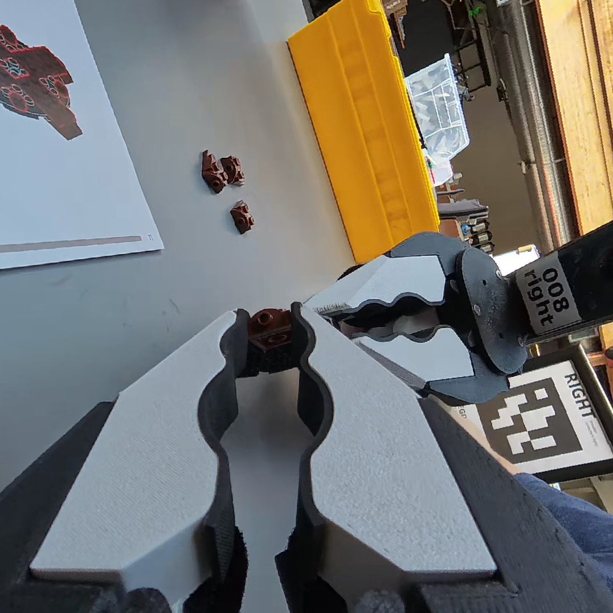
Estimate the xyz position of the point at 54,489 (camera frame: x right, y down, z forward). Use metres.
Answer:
(-0.042, 0.031, 0.070)

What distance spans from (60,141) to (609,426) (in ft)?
3.191

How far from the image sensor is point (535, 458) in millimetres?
878

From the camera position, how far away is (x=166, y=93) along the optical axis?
0.250m

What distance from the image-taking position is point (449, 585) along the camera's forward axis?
0.060 m

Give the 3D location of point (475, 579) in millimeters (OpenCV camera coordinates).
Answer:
(23, 38, 61)

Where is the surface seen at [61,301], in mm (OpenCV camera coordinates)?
(-80, -1, 144)

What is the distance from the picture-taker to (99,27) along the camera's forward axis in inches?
8.25

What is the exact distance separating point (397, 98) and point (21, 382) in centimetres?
50.0

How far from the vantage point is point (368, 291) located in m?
0.201

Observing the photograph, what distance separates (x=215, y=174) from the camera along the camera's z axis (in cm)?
26.5

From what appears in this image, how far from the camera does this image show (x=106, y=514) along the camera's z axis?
0.067 meters

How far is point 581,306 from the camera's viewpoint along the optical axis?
0.808 ft

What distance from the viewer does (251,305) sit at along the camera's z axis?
27.8cm
